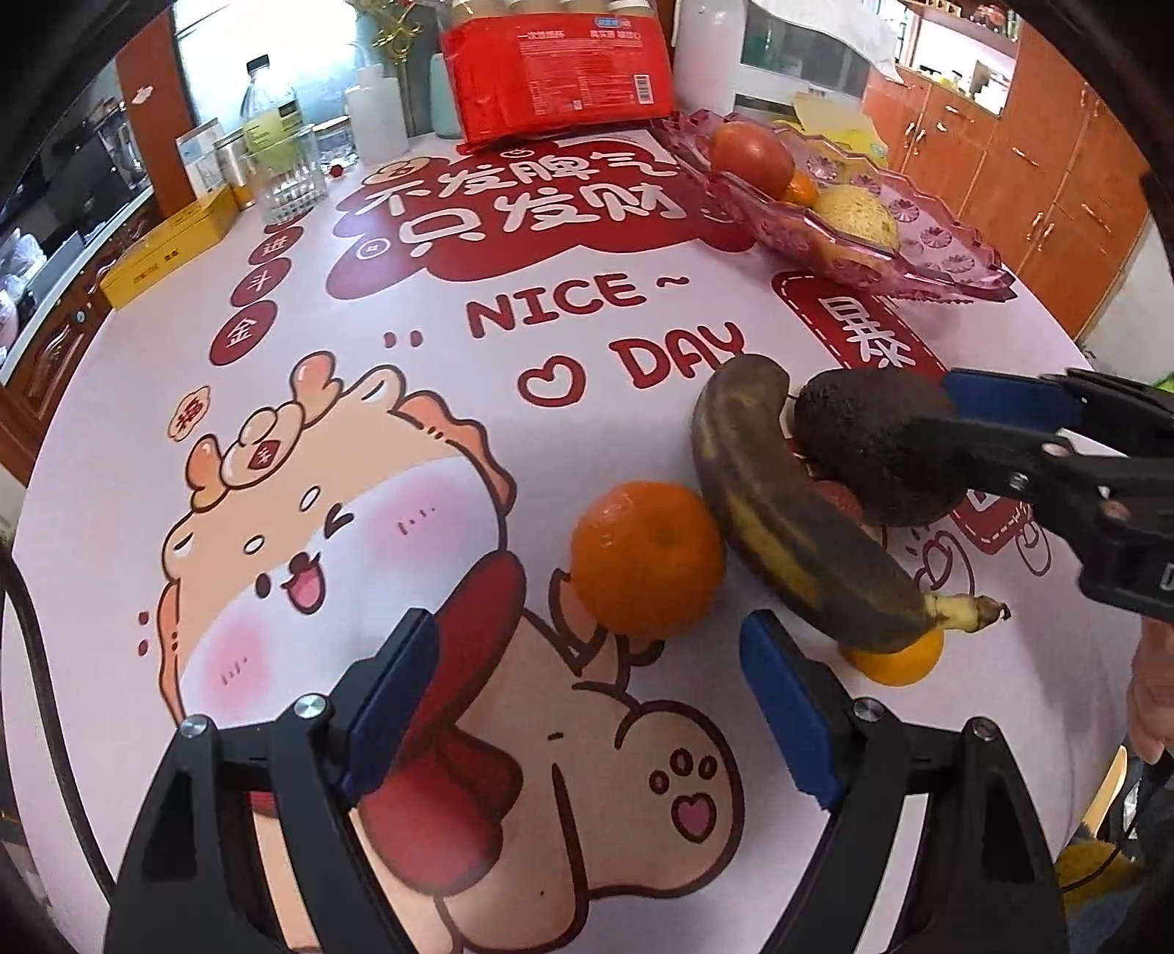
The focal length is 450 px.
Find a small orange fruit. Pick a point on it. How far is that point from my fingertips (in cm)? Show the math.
Where the fingertips would meet: pixel (583, 615), depth ≈ 13.1 cm
Small orange fruit: pixel (646, 548), depth ≈ 11.5 cm
Forward = object depth - fingertip depth = 11.5 - 13.1 = -1.6 cm
Right of the fingertips ≈ 1.6 cm
Down from the fingertips ≈ -2.2 cm
Total distance = sqrt(forward^2 + right^2 + down^2) = sqrt((-1.6)^2 + 1.6^2 + (-2.2)^2) = 3.2 cm
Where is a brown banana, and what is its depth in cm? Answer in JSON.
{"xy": [821, 564], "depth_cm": 10.0}
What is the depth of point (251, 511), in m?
0.15
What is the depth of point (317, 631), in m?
0.13
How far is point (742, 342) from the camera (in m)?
0.21
